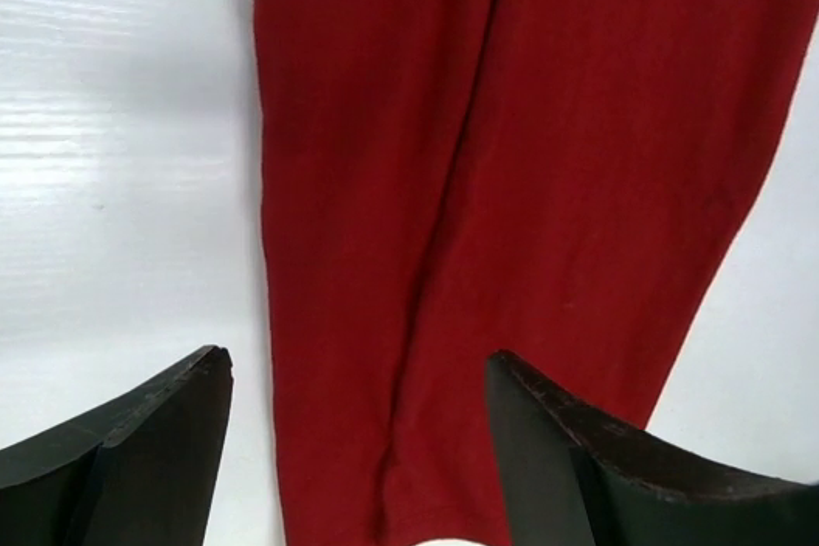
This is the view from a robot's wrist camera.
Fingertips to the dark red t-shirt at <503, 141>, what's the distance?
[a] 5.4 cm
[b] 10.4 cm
b
